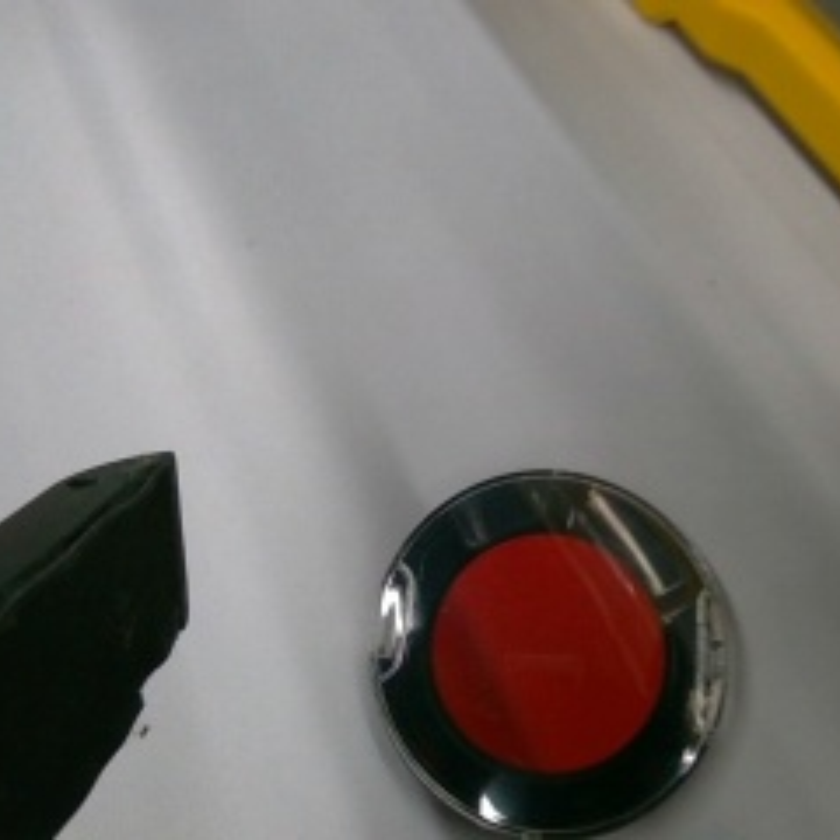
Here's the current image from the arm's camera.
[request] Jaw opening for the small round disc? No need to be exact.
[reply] 6 cm.
